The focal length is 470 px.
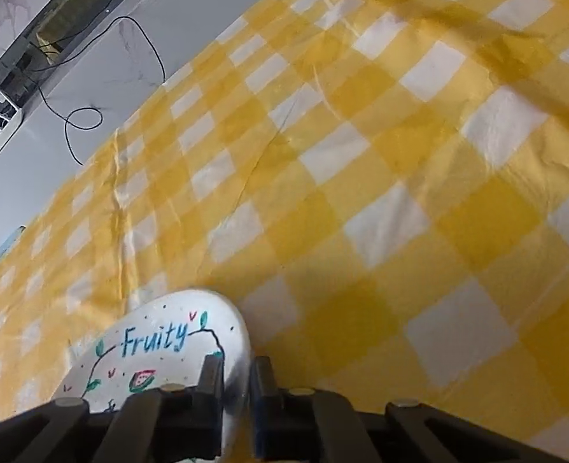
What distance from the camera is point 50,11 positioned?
1309 mm

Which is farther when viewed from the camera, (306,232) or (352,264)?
(306,232)

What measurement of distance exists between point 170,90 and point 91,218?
0.129 meters

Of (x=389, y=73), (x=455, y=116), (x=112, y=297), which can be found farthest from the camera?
(x=112, y=297)

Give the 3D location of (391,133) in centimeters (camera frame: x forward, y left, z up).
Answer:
(20.5, -4.8, 4.3)

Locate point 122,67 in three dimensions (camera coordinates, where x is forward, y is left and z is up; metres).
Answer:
(1.263, 0.456, 0.477)

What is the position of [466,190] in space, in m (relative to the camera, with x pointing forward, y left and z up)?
(0.168, -0.067, 0.016)

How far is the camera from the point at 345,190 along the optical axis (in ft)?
0.668

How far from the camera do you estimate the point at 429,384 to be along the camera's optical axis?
13.8 cm

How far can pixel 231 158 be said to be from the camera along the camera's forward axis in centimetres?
26.8

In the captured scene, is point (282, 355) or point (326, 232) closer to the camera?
point (282, 355)

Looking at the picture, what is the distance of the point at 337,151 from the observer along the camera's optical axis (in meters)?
0.220

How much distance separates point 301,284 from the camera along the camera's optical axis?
19.0 centimetres

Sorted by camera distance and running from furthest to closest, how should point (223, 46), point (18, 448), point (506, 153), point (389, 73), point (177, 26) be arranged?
point (177, 26), point (223, 46), point (389, 73), point (506, 153), point (18, 448)

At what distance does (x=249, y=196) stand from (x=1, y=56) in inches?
59.88

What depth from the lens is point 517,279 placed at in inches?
5.46

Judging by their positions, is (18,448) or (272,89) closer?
(18,448)

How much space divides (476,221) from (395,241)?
0.032m

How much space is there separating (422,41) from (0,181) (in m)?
1.465

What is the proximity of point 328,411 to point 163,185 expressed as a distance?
0.776ft

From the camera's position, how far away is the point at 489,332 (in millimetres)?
136

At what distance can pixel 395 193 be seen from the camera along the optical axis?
186 mm
